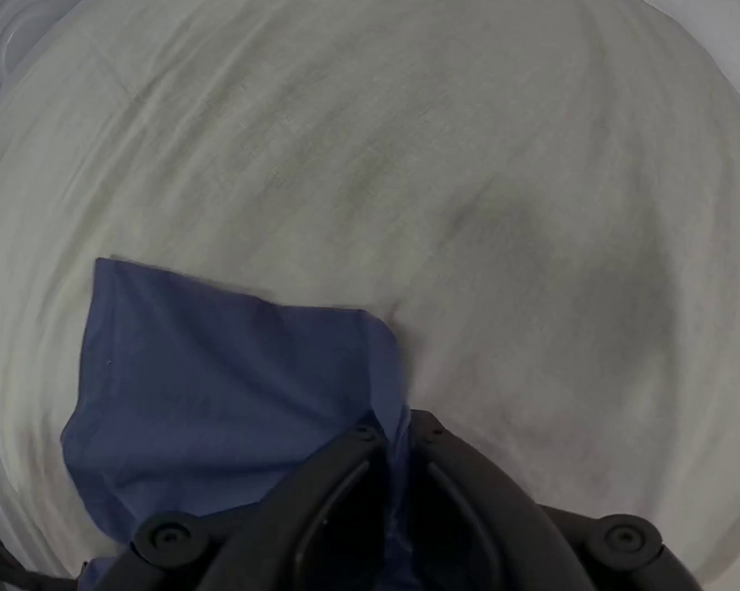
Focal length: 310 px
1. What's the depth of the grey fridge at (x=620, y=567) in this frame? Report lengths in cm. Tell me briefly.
I can't see the grey fridge here.
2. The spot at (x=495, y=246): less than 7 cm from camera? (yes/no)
No.
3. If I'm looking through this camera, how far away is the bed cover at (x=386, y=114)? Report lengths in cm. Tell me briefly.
Around 14.1 cm.
